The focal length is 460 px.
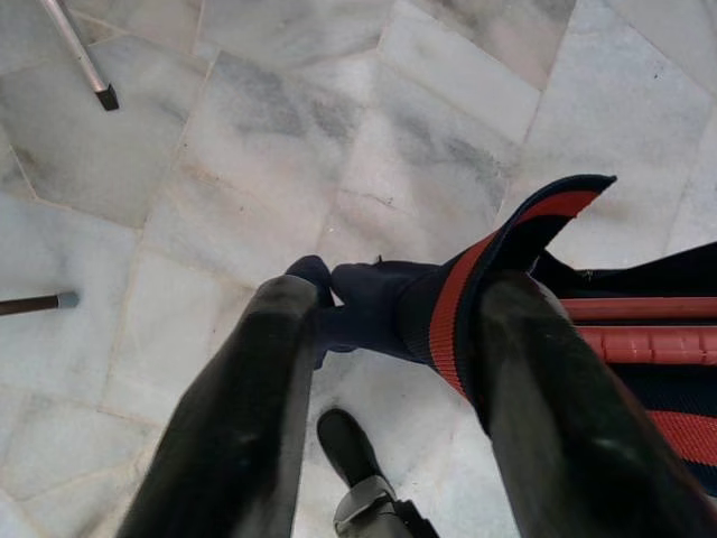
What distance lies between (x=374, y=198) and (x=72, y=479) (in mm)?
642

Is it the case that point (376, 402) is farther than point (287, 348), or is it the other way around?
point (376, 402)

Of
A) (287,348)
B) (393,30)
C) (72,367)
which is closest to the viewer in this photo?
(287,348)

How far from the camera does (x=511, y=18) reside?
833mm

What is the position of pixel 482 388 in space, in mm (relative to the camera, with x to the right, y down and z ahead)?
(21, 21, 82)

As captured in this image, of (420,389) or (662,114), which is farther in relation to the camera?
(662,114)

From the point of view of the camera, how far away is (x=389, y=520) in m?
0.382

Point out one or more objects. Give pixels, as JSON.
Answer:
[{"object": "red hanger bar", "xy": [644, 337]}]

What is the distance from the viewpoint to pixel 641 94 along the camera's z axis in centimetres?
86.3

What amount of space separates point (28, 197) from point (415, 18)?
0.713 metres

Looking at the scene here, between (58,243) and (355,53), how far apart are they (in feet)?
1.907

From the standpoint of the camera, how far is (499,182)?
2.647 feet

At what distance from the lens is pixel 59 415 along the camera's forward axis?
0.686 m

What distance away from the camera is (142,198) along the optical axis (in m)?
0.724

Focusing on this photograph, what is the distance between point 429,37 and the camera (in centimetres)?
80.7

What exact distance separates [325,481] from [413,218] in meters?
0.455

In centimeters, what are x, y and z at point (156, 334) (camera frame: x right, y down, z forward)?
(-33.0, 10.3, 71.3)

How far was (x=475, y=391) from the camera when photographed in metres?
0.084
